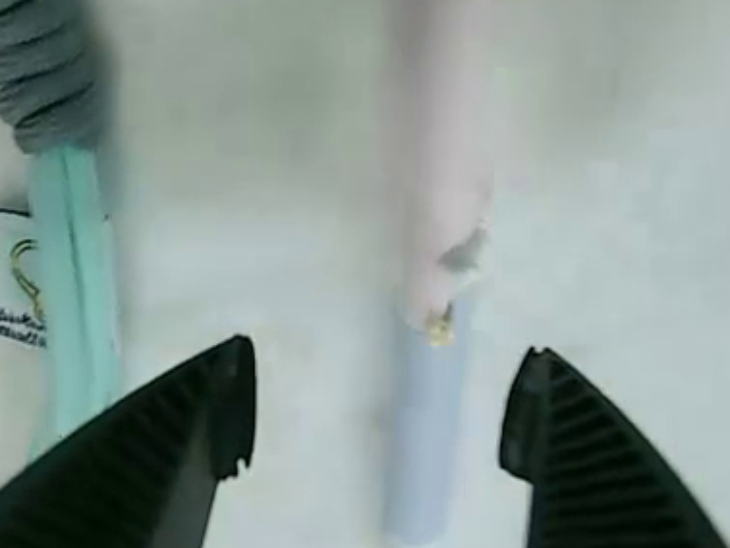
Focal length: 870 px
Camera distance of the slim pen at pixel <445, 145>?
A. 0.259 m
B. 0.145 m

B.

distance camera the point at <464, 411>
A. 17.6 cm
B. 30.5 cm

A.

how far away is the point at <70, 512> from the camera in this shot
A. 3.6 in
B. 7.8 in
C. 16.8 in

A.

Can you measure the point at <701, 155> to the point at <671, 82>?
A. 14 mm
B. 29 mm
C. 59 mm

A.

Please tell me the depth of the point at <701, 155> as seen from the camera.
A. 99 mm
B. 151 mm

B.

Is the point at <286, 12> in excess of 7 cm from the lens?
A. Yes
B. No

A.

